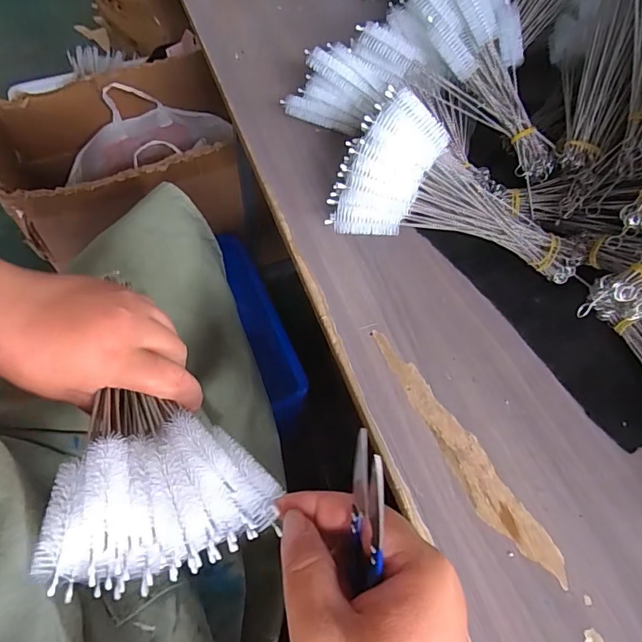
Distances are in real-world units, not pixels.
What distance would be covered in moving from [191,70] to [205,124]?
0.365ft

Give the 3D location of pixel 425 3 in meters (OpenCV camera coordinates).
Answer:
(0.089, -0.271, 0.382)

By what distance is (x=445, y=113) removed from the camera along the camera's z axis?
0.427 metres

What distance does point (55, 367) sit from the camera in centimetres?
24.6

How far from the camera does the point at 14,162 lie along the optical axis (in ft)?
3.164

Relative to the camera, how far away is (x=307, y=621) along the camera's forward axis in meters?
0.173

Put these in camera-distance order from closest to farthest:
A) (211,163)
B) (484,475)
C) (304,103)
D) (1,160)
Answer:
1. (484,475)
2. (304,103)
3. (211,163)
4. (1,160)

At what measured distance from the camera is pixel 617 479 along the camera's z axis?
0.987 feet

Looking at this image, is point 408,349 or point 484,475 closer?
point 484,475

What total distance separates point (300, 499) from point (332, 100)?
0.383 meters

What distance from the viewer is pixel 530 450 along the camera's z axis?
0.311m

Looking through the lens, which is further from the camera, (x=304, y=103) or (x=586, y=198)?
(x=304, y=103)

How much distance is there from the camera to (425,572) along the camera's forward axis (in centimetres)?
18.1

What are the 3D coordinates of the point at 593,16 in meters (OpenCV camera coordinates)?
(0.241, -0.270, 0.396)

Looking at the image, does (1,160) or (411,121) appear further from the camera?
(1,160)

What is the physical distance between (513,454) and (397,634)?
179 mm

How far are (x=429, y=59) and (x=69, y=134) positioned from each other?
2.767 feet

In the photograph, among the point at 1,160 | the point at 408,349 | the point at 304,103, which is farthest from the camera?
the point at 1,160

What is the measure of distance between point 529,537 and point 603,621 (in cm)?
5.4

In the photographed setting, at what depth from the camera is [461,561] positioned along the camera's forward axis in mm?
271

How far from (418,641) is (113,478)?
0.148 m

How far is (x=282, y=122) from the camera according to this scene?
1.613 ft

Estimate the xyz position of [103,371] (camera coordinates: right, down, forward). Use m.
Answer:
(-0.121, 0.028, 0.250)
